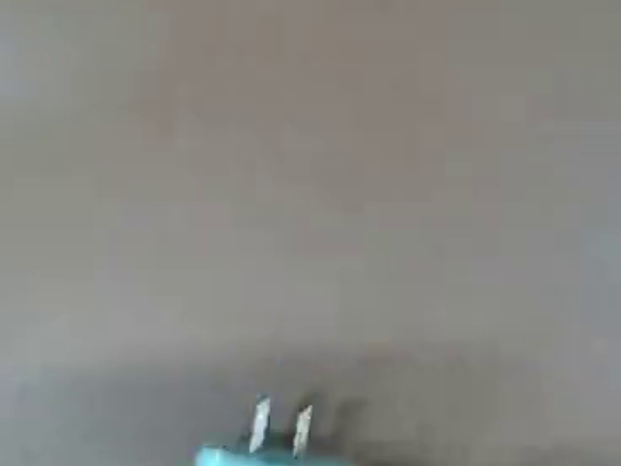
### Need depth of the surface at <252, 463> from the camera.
I'd estimate 0.167 metres.

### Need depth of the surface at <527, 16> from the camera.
I'd estimate 0.200 metres.

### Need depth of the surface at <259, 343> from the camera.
I'd estimate 0.202 metres.

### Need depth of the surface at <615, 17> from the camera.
I'd estimate 0.193 metres.

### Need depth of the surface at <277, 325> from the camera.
I'd estimate 0.202 metres.

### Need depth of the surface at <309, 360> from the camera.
I'd estimate 0.197 metres.

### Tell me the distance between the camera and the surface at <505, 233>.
I'd say 0.190 metres.

